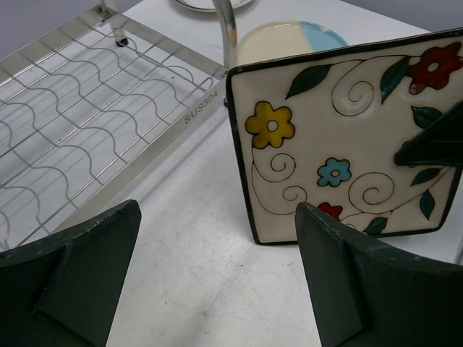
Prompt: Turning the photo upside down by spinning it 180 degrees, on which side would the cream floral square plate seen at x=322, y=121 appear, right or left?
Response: Left

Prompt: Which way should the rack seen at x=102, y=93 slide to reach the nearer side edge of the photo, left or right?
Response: Left

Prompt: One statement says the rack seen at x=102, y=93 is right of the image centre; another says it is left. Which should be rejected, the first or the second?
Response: The first

